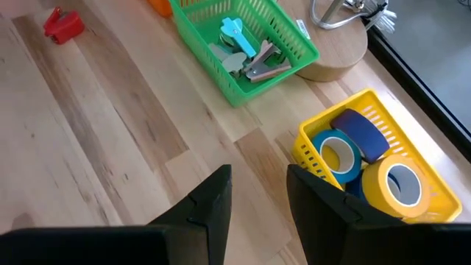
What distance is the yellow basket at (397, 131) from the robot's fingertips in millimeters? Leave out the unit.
218
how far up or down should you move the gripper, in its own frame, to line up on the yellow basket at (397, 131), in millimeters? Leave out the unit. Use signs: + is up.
-33
